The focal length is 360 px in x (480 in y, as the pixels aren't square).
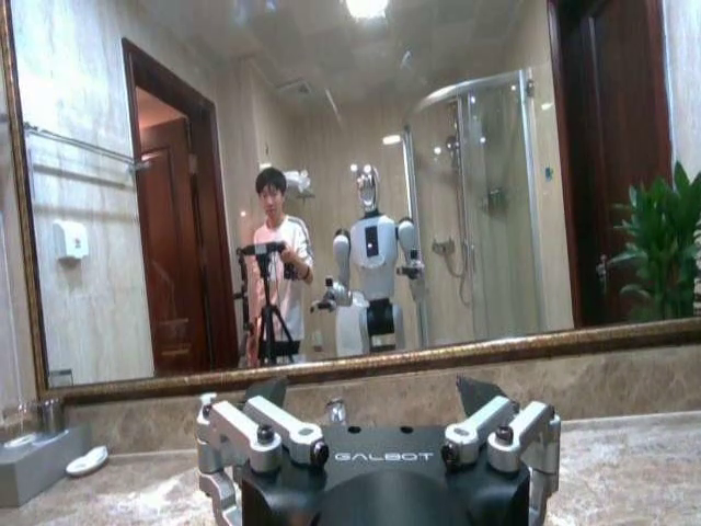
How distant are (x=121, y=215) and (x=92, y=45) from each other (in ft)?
1.847

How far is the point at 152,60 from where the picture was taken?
1.885 meters

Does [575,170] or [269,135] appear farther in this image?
[269,135]

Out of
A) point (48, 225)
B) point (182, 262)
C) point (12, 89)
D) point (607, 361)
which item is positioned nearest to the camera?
point (607, 361)

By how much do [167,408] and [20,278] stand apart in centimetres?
59.9

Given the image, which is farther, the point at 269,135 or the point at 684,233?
the point at 269,135

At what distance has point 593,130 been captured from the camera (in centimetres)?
168.0

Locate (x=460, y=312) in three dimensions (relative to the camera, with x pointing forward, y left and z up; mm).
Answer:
(3198, -935, -313)

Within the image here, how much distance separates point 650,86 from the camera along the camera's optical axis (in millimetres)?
1233

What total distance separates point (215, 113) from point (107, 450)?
1.861m

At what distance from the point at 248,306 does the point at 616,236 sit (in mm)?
1894

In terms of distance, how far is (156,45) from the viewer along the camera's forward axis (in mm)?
1931

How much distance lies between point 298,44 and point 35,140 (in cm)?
162.1

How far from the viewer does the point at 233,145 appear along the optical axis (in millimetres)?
2477

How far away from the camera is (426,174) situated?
3.274 meters

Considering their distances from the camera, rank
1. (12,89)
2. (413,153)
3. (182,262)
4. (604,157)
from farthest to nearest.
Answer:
(413,153)
(182,262)
(604,157)
(12,89)

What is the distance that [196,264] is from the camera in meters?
2.389

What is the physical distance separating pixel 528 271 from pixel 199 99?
2.418 metres

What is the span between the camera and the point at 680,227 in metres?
0.913

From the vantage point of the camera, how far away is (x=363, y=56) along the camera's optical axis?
269.1cm

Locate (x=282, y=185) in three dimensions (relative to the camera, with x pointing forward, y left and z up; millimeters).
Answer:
(2160, 464, 374)

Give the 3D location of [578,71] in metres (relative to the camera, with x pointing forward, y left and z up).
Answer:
(1.752, -1.102, 0.729)

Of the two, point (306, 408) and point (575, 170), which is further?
point (575, 170)
